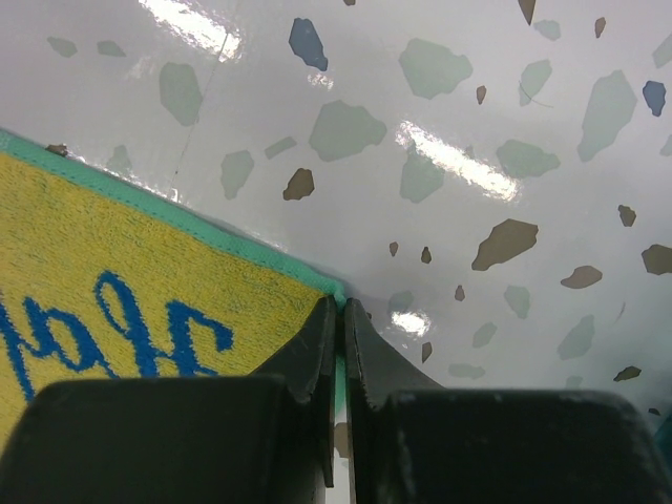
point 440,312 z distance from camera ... 15 centimetres
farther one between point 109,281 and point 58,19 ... point 109,281
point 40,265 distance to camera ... 14 centimetres
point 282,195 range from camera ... 14 centimetres
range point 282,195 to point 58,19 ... 8 centimetres
